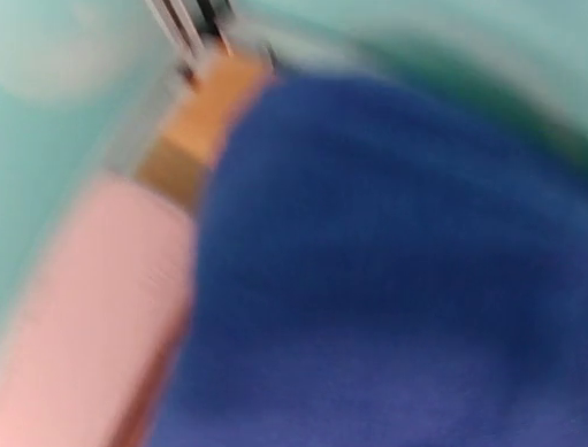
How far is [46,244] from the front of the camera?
29.1 cm

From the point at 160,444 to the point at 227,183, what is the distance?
0.297ft

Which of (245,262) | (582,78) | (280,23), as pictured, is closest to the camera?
(245,262)

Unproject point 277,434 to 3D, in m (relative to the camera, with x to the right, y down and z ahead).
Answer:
(-0.006, 0.065, 0.140)

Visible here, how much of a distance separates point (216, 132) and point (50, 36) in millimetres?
112

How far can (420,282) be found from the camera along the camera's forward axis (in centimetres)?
15.0

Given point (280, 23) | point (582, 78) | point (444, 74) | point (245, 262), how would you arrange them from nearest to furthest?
point (245, 262)
point (582, 78)
point (444, 74)
point (280, 23)

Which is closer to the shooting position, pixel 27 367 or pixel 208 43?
pixel 27 367

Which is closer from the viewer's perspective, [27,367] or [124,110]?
[27,367]

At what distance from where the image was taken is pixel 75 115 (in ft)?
0.876

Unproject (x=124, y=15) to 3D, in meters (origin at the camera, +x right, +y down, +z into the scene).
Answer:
(-0.103, -0.128, 0.258)

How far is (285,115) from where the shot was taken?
16.5 cm

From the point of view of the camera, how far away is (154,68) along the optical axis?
0.996ft

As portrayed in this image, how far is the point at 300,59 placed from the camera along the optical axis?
0.261 metres

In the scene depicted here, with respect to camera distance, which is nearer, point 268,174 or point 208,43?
point 268,174

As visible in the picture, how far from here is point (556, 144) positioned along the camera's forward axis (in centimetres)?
22.9

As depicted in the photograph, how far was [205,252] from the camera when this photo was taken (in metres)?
0.160

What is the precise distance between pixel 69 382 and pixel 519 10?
25.1 centimetres

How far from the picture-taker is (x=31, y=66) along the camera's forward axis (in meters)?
0.220

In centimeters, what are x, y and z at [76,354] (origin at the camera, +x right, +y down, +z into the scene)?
(-9.4, 5.3, 18.6)

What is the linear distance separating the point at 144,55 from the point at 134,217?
144 millimetres

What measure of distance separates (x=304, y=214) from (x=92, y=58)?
185mm

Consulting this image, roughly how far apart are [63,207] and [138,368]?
0.157m
